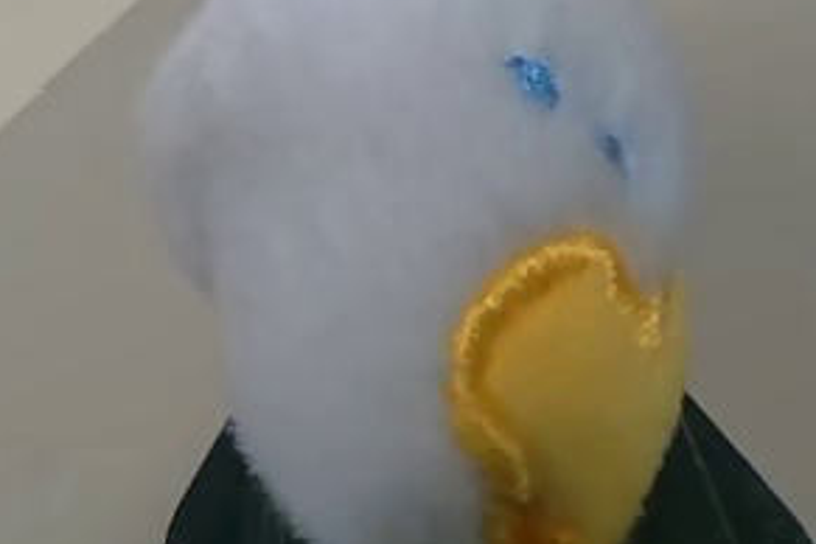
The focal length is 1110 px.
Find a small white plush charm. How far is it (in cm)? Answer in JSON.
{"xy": [413, 119], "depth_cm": 6.3}
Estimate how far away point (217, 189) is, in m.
0.07
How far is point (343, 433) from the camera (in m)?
0.06
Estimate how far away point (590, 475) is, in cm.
6.1
